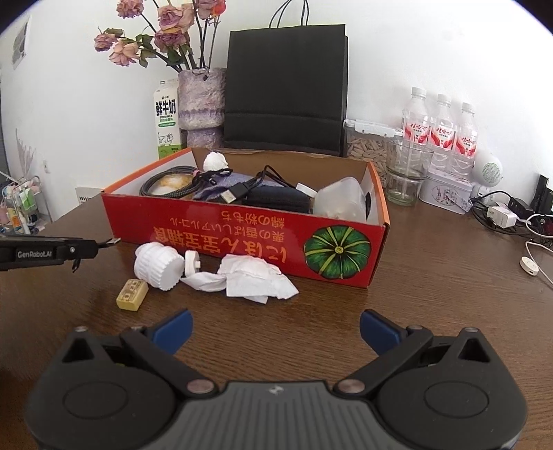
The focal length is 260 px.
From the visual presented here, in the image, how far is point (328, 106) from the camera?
1.388 ft

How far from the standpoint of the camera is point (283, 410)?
47 millimetres

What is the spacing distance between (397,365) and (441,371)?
1.4 cm

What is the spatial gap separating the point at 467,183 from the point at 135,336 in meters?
0.54

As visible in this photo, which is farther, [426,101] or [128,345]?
[426,101]

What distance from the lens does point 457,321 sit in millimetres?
199

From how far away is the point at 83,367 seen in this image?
51 mm

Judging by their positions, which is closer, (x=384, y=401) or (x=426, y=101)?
(x=384, y=401)

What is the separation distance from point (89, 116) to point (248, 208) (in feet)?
3.42

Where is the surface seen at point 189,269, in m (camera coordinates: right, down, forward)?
(-0.082, 0.018, 0.231)

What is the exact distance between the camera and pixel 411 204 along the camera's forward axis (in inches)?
16.31

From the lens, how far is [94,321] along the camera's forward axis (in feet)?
0.62

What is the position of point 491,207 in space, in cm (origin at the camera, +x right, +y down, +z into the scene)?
(44.9, -8.8, 39.5)

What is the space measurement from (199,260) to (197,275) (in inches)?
1.45

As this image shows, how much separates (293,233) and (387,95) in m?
0.47

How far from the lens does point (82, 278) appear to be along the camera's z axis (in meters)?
0.24

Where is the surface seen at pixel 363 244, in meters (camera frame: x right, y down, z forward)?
(0.073, -0.005, 0.212)

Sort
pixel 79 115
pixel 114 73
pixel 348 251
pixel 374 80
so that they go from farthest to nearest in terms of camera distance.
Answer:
pixel 79 115 → pixel 114 73 → pixel 374 80 → pixel 348 251

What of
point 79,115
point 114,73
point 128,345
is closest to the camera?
point 128,345

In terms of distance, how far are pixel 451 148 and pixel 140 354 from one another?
2.007 feet

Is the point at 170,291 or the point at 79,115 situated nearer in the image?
the point at 170,291

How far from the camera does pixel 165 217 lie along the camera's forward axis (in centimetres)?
25.2

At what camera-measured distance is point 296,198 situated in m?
0.25
